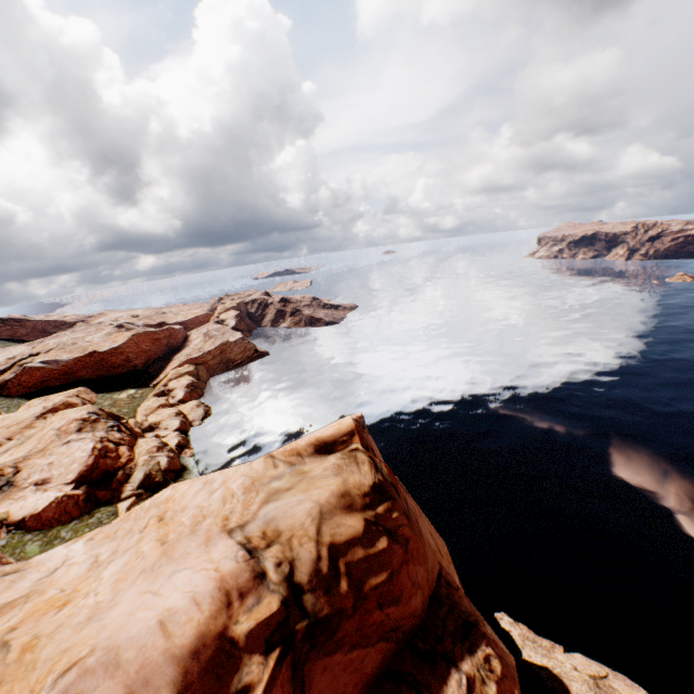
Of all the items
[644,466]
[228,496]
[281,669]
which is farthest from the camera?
[644,466]

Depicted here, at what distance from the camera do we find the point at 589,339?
7288 centimetres

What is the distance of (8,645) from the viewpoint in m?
7.99

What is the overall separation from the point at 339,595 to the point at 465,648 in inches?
189

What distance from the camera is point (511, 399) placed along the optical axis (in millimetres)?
54531

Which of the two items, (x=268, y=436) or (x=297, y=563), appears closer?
(x=297, y=563)

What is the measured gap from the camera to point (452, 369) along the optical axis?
68000mm

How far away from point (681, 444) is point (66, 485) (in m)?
70.5

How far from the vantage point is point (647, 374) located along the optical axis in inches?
2217

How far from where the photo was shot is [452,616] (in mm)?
12203

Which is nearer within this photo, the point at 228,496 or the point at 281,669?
the point at 281,669

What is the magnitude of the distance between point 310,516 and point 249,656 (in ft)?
13.6

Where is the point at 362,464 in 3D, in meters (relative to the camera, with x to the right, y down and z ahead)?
(0.67, 5.04, 14.86)

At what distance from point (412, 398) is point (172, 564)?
51.3 metres

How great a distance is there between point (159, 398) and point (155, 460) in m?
22.6

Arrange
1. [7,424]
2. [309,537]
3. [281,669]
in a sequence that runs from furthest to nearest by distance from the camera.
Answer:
[7,424], [309,537], [281,669]

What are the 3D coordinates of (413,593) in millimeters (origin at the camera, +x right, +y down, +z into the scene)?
(2311, 8548, 12023)

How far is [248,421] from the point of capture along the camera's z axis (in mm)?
58938

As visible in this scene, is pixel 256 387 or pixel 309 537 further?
pixel 256 387

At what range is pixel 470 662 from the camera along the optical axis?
36.0ft

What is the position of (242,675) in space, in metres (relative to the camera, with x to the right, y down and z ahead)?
(-2.45, 7.67, 8.12)

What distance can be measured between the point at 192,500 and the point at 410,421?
4251cm

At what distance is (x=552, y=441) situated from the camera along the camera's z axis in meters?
43.7
